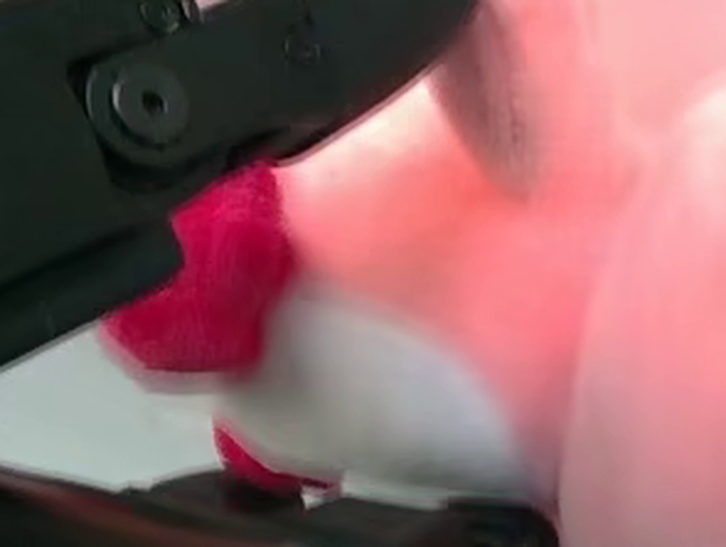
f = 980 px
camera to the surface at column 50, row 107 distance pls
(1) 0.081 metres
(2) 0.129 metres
1
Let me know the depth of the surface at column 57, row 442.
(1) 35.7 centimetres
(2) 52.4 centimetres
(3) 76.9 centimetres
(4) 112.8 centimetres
1
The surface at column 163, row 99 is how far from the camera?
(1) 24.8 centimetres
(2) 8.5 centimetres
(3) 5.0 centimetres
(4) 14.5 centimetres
2
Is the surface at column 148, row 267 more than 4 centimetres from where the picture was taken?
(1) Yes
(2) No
1
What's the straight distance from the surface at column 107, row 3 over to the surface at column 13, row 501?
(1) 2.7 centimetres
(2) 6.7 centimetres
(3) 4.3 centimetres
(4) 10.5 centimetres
3
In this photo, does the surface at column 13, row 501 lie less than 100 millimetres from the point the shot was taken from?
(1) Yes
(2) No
1
